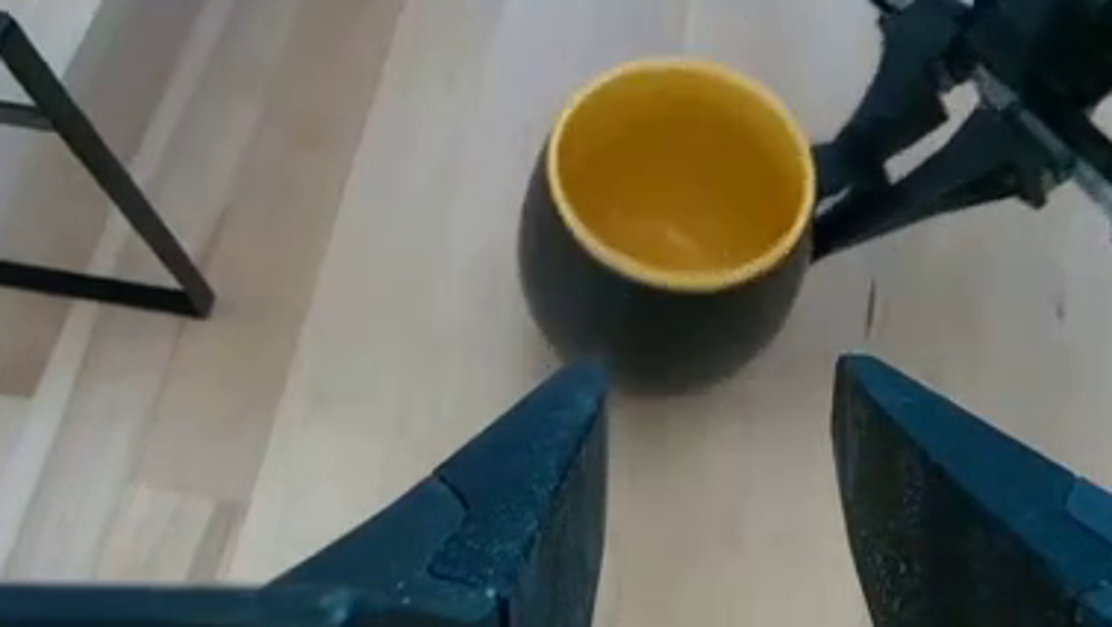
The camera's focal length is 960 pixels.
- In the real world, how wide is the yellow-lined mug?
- It measures about 3.7 inches.
